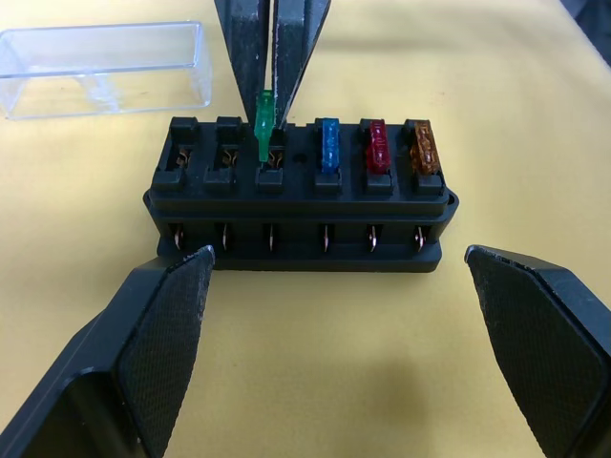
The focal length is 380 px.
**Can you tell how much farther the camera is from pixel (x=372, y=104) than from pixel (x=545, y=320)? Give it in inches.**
~4.3 inches.

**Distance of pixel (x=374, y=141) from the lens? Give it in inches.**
~4.6 inches.

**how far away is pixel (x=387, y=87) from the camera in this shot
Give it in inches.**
~7.3 inches.

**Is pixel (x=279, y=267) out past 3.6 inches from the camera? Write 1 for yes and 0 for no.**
1

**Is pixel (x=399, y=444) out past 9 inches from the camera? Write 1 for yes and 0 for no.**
0

